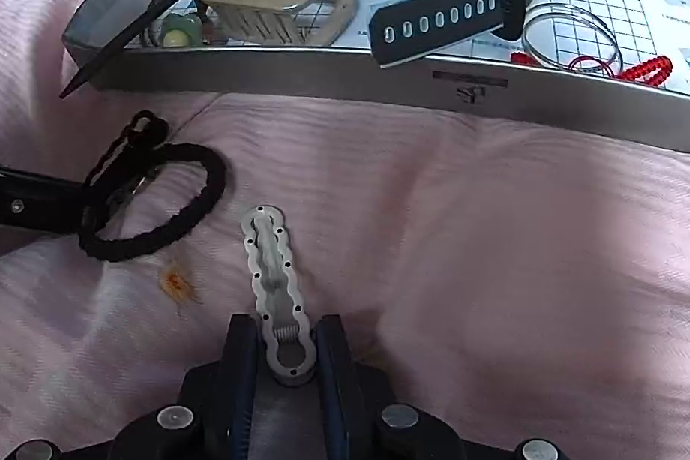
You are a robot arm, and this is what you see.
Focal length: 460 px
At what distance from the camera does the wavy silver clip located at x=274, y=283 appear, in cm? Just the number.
11.9
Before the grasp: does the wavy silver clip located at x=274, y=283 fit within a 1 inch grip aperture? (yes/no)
yes
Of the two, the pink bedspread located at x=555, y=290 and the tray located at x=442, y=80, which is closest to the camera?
pink bedspread
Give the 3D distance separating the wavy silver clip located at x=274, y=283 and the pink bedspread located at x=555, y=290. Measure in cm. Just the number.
7.3
